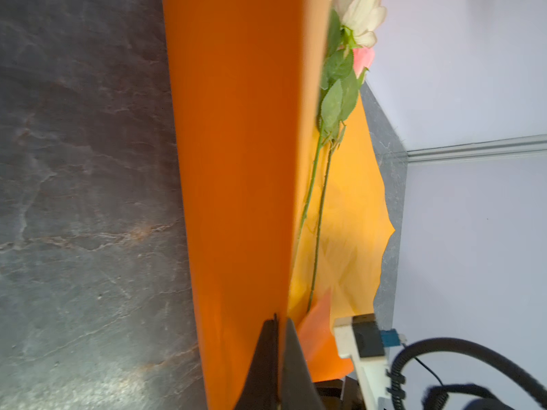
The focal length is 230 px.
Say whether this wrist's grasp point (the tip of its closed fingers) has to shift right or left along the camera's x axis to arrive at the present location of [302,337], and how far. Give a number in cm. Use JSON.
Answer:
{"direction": "right", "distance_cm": 3.8}

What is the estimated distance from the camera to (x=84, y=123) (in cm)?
15.0

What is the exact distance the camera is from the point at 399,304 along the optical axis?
0.700 m

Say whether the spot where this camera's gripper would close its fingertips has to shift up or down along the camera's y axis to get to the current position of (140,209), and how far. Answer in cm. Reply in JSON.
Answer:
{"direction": "up", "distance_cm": 4.7}

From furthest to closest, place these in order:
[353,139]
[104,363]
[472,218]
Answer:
[472,218]
[353,139]
[104,363]

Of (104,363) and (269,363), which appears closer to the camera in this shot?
(269,363)

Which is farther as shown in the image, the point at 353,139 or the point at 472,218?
the point at 472,218

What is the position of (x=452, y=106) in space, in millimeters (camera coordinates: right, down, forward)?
(418, -215, 538)

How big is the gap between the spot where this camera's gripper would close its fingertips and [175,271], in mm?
130

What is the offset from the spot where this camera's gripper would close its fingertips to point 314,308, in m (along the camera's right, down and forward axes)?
(0.059, 0.084, 0.228)

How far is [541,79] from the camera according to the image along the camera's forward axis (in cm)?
43.2

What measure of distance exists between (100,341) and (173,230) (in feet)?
0.277

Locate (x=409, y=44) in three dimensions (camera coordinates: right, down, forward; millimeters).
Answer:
(246, -271, 414)

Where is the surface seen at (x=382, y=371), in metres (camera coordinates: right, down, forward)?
(0.106, 0.151, 0.226)

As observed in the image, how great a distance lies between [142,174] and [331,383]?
0.284 meters

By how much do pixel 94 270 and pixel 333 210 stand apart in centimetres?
30.9

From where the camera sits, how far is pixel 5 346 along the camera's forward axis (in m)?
0.128

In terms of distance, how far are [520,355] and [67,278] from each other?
2.780 feet

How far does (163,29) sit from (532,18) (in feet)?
1.719

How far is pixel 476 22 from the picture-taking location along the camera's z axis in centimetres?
36.4

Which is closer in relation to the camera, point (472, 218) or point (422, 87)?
point (422, 87)

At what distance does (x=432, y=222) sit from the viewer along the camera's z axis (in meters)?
0.686

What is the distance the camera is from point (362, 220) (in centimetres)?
46.2

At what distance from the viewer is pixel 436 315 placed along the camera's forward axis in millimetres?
642

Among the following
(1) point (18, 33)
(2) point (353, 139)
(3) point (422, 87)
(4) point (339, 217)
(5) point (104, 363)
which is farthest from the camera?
(3) point (422, 87)

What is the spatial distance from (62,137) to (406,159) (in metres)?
0.780

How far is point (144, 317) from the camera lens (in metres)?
0.180
